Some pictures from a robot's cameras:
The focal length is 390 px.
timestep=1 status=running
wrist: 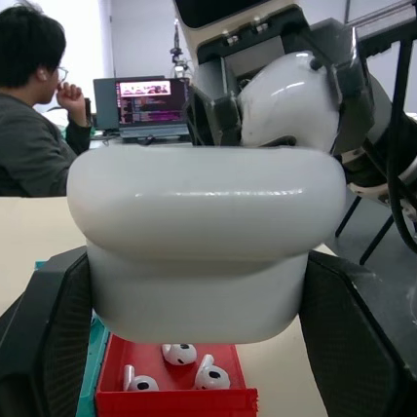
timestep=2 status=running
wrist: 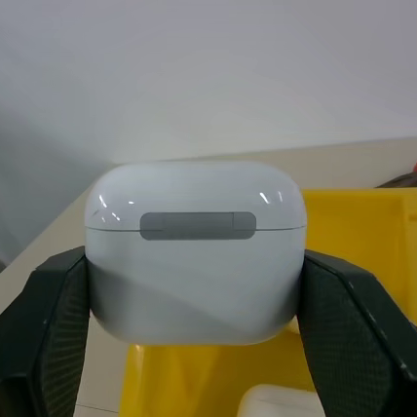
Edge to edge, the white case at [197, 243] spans 5.0 cm.
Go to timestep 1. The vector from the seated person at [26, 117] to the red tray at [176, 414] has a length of 94.2 cm.
